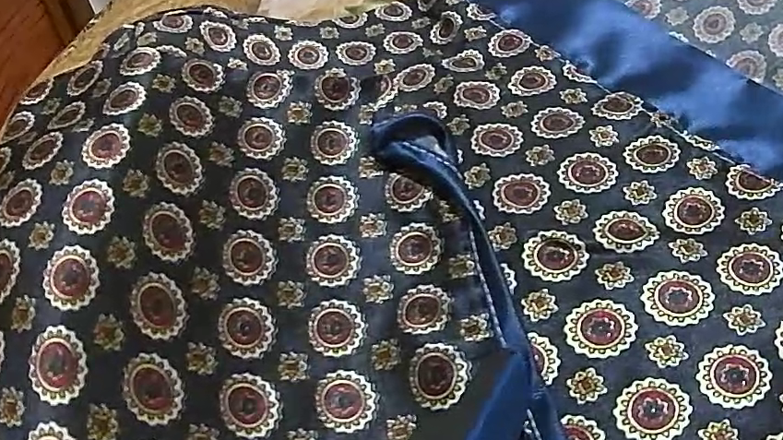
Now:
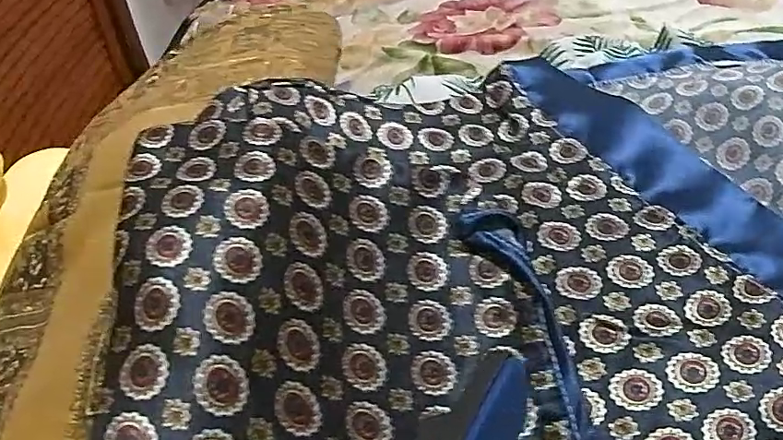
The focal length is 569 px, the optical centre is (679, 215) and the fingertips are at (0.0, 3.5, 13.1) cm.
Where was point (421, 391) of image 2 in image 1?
[320, 353]
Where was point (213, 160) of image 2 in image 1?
[85, 103]
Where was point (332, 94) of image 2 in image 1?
[235, 18]
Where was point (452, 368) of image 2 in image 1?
[359, 320]
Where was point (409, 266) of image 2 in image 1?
[308, 195]
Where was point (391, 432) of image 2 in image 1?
[278, 410]
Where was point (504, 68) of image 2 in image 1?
out of view
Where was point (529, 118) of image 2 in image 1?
[464, 14]
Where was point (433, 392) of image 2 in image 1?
[334, 353]
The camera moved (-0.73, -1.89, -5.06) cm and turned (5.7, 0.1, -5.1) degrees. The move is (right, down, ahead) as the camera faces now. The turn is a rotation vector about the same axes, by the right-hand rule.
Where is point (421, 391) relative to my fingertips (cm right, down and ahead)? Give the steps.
In image 1: (320, 353)
Lens distortion: too large to triangulate
Estimated depth ~ 15.6 cm
Right of the camera ~ -7.9 cm
Down from the camera ~ 5.4 cm
Offset = (right, down, depth) - fingertips = (-7.9, 5.4, 15.6) - (0.0, 3.5, 13.1) = (-7.9, 1.9, 2.5) cm
Between the fingers? no
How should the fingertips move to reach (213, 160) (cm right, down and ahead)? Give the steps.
In image 1: (85, 103)
Lens distortion: too large to triangulate
Estimated depth ~ 14.3 cm
Right of the camera ~ -15.7 cm
Down from the camera ~ -1.8 cm
Offset = (right, down, depth) - fingertips = (-15.7, -1.8, 14.3) - (0.0, 3.5, 13.1) = (-15.7, -5.3, 1.2) cm
Between the fingers? no
